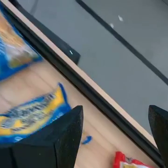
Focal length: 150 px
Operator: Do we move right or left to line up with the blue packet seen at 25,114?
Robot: left
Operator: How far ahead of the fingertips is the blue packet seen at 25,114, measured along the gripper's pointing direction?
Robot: approx. 123 mm
